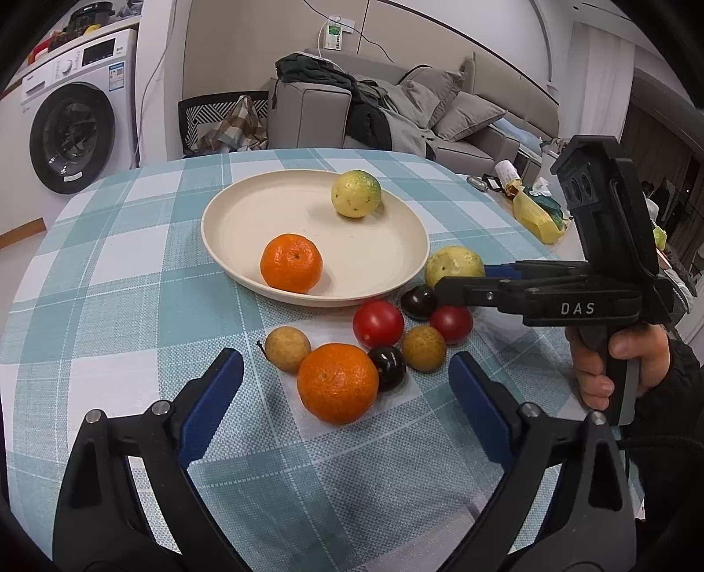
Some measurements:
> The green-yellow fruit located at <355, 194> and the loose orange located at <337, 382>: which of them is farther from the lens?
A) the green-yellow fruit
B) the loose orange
A
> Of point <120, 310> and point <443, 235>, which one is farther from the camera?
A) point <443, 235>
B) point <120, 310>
A
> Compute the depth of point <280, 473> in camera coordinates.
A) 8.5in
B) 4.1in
B
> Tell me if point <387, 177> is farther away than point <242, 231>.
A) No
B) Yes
B
